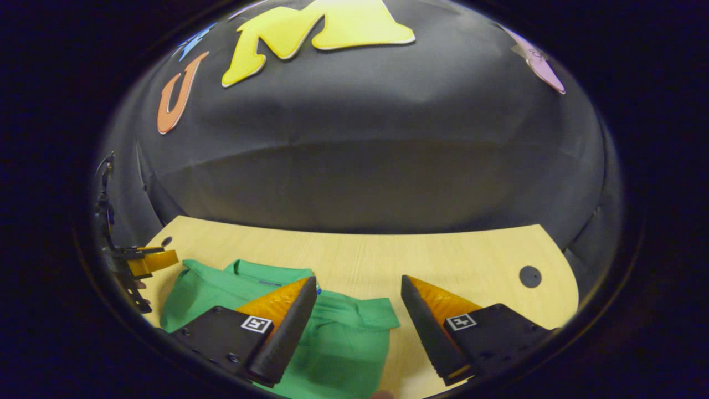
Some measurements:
Input: Distance of the collar @ x=266, y=271 relative to the surface at x=478, y=226 (centimeters)?
Output: 39.3
Input: At what distance from the camera does the collar @ x=266, y=271 appear (centimeters)?
Output: 23.1
Input: Where along the depth axis is the surface at x=494, y=126, counting from the camera (centimeters)?
Output: 17.6
Input: Looking at this photo, what's the depth of the surface at x=296, y=286 (centimeters)?
Output: 12.2
Input: How far from the camera would you say the surface at x=478, y=226 is (centimeters)?
Output: 29.1
Input: Not the pixel distance, the real one: how far is the surface at x=224, y=299 from the surface at x=375, y=246 (centimeters)?
Output: 26.4
Input: Is it the surface at x=409, y=165 or the surface at x=375, y=246 that's farther from the camera?
Output: surface at x=375, y=246
Input: Estimate the camera's range to the surface at x=224, y=299. Use centimeters.
Output: 16.7
